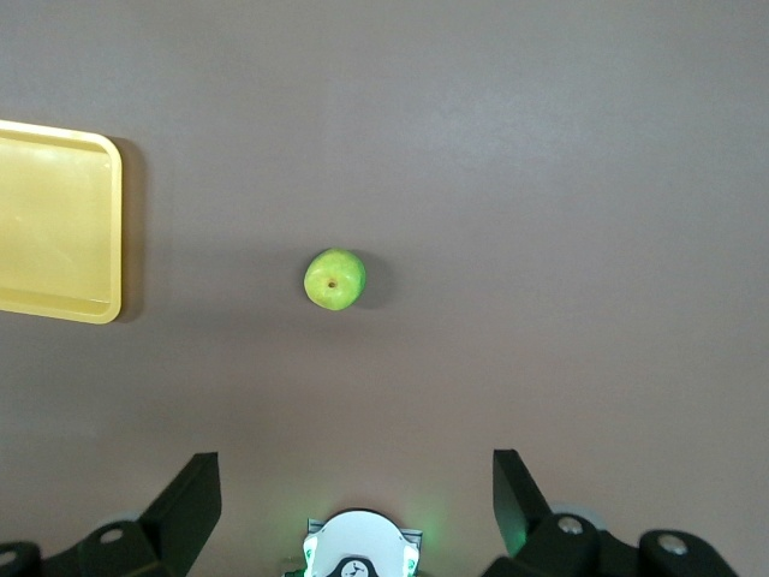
What is the projected distance from the fingertips to the apple at pixel (334, 280) along the approach direction? In centimetres, please. Digits only. 44.0
You're looking through the wrist camera. How would you move to aim straight at the apple at pixel (334, 280)? In centimetres, please. Digits only. Count right and up as positive. -5.3, 2.1
